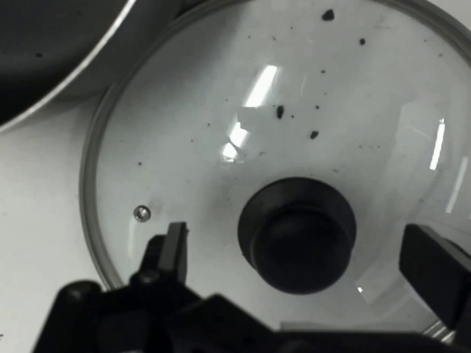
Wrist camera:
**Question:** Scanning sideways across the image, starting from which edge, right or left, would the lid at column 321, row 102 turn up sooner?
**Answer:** right

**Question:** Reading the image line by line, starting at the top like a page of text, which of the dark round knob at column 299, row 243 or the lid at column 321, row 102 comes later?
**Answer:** the dark round knob

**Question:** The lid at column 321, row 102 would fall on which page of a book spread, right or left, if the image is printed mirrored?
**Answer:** left

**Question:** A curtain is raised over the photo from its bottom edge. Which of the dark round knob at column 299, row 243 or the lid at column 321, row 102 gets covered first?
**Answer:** the dark round knob

